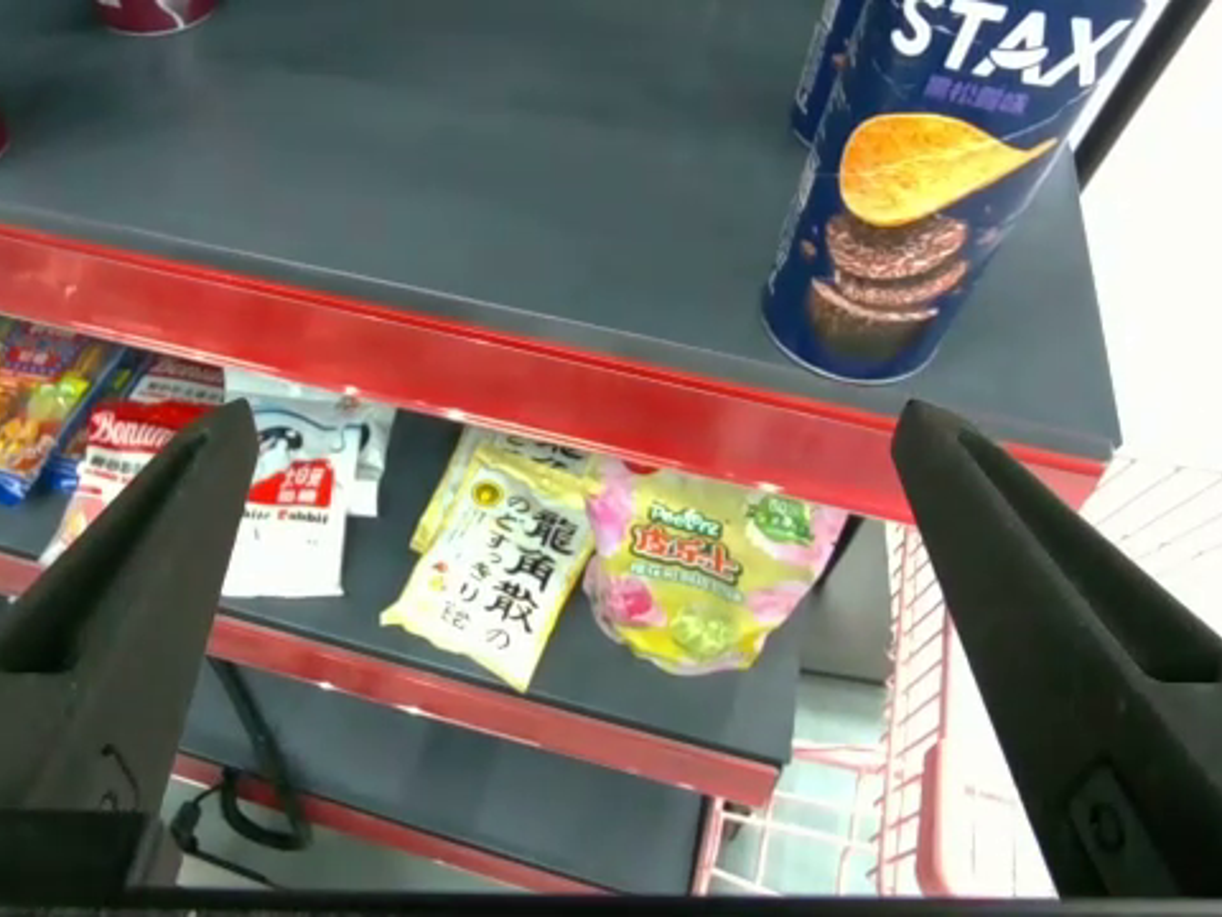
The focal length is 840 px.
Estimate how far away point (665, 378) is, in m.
0.308
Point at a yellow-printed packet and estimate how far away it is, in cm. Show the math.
Pixel: (512, 546)
Edges: (455, 649), (541, 473)
Size in the image = √((541 - 455)² + (649 - 473)²) = 196 px
Real size ≈ 17.3 cm
Depth = focal length × real size / size in the image = 840 × 17.3 / 196 = 74.1 cm
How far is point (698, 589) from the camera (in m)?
0.602
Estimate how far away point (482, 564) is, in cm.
69.9
